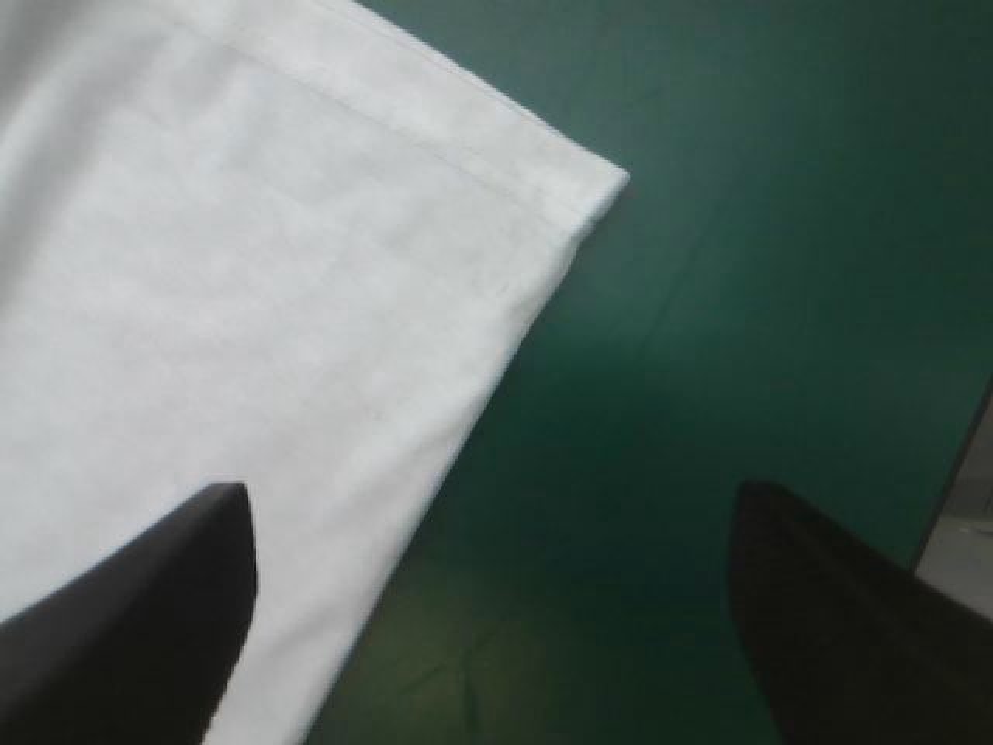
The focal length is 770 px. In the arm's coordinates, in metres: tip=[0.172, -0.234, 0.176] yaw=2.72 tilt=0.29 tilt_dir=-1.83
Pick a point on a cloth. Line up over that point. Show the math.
Cloth: pixel (287, 236)
Going straight down, the gripper lands at: (512, 418)
Offset right in the picture ≈ -0.062 m
Offset up in the picture ≈ 0.055 m
Picture right, in the arm's axes = (cos(yaw), sin(yaw)) = (cos(2.72), sin(2.72)) = (-0.912, 0.409)
Picture up, in the arm's axes = (-sin(yaw), cos(yaw)) = (-0.409, -0.912)
Move = offset right × picture right + offset up × picture up = -0.062 × (-0.912, 0.409) + 0.055 × (-0.409, -0.912) = (0.034, -0.076) m
New position = tip + move = (0.172, -0.234) + (0.034, -0.076) = (0.206, -0.310) m
Length of the move = √(0.034² + (-0.076)²) = 0.083 m
Lined up before the move (within 0.02 m)? 0.083 ≥ 0.02, so no
